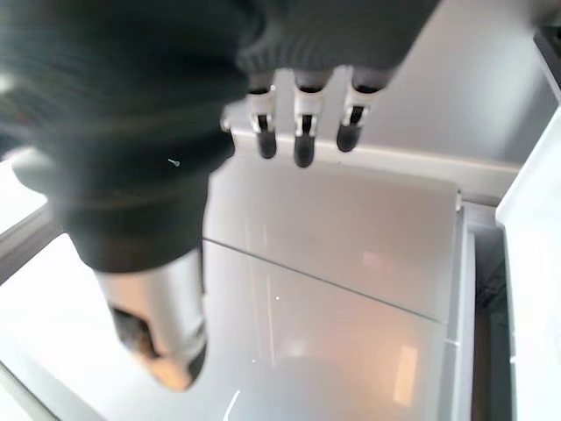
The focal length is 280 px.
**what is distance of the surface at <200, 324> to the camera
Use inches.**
3.5

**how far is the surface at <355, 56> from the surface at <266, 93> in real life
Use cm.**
8.0

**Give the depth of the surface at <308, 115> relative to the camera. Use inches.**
6.7

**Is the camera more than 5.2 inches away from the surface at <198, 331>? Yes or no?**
no

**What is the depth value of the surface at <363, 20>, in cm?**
6.6

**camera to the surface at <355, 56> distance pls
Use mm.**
75

